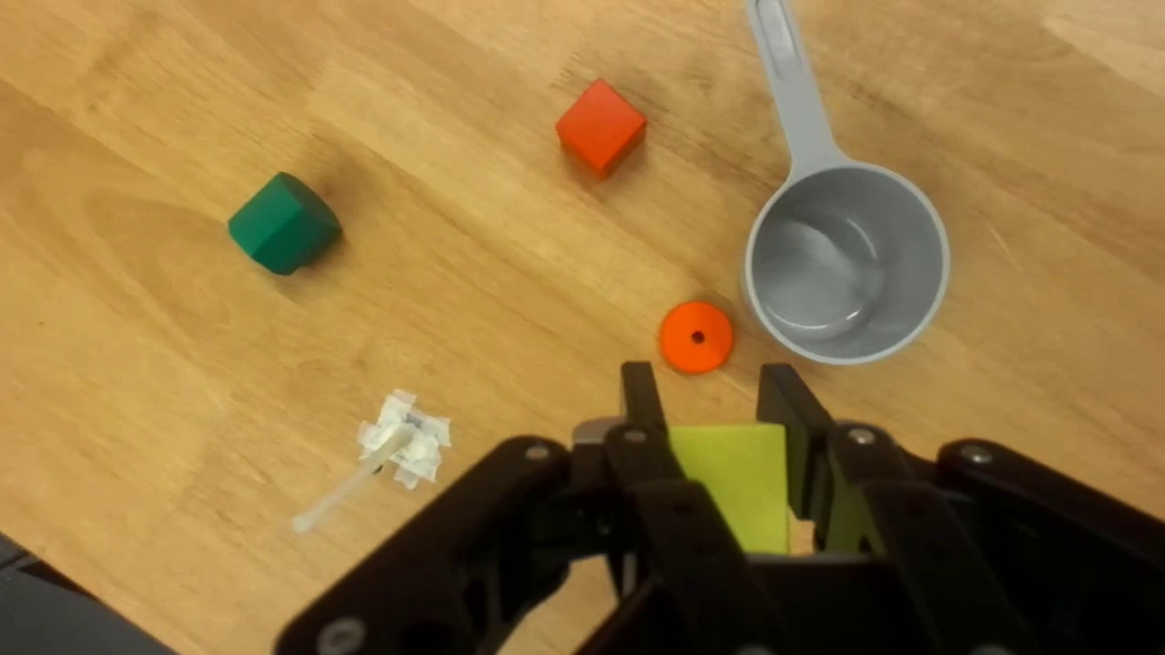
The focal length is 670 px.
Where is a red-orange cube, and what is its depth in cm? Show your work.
Pixel: (601, 127)
Opposite edges: (571, 105), (628, 155)
Apparent size = sqrt((628 - 571)^2 + (155 - 105)^2) = 76 px
Physical size: about 3.7 cm
Depth = focal length * physical size / apparent size = 670 * 3.7 / 76 = 32.6 cm
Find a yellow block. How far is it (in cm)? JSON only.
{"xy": [734, 482], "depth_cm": 14.4}
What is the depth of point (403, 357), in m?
0.364
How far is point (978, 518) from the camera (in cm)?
11.6
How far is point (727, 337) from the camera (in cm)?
34.1
